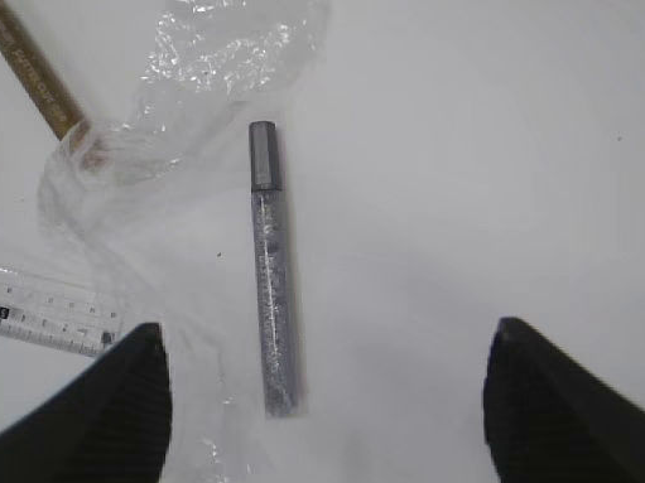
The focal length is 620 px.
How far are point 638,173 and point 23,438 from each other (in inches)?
9.95

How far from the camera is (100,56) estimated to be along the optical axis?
0.998ft

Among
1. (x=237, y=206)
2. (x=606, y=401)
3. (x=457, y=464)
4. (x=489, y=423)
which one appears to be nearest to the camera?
(x=606, y=401)

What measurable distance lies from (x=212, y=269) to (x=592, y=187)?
6.70 inches

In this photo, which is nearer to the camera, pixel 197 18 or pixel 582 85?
pixel 582 85

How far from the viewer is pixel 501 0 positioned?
0.276 metres

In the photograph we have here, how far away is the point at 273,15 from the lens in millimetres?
292

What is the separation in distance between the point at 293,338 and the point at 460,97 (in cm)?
13.0

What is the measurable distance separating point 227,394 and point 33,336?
9.5 cm

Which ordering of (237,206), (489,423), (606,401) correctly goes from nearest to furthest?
(606,401)
(489,423)
(237,206)

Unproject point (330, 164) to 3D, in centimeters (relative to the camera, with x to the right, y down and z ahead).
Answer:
(0.3, -3.5, 28.0)

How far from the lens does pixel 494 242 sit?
26.6 cm

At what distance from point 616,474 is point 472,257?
7.81 inches

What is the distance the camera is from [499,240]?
0.872 feet

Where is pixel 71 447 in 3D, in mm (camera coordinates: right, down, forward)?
(-31, 26, 80)

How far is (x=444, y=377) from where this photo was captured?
26.4 centimetres

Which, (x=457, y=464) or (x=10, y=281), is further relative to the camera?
(x=10, y=281)

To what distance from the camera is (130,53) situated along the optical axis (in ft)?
0.990

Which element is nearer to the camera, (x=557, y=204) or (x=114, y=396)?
(x=114, y=396)

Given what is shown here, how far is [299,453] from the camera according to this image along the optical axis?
0.270 m

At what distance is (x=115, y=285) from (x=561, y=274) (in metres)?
0.198

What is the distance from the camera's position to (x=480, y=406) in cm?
26.0

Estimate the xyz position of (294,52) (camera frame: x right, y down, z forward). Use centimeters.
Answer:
(-1.3, -8.9, 28.8)
